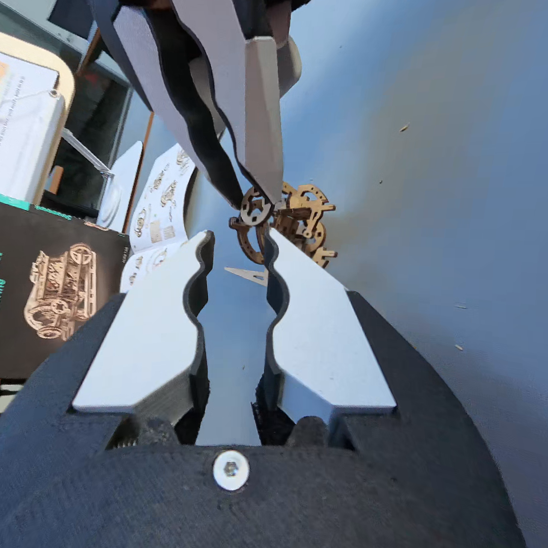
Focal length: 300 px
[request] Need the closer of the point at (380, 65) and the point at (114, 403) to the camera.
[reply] The point at (114, 403).
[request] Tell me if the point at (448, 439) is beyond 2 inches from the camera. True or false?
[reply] True.
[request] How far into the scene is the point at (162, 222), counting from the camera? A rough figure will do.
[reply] 13 inches.
